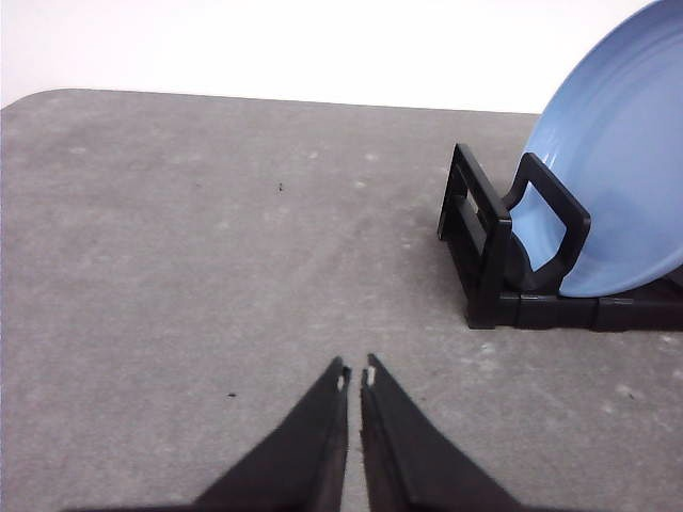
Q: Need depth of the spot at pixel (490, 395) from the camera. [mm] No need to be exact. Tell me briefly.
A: Somewhere near 267 mm.
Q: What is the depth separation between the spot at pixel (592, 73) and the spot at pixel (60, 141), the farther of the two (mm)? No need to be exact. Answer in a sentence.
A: The spot at pixel (60, 141) is 153 mm farther back.
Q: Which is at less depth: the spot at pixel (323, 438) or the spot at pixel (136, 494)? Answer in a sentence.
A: Pretty sure it's the spot at pixel (323, 438).
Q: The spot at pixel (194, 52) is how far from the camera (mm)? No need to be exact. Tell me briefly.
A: Close to 661 mm.
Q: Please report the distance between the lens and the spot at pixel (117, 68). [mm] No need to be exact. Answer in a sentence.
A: It's 669 mm away.
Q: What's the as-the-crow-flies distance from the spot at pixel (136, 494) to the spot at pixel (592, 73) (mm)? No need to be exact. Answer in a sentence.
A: The distance is about 395 mm.
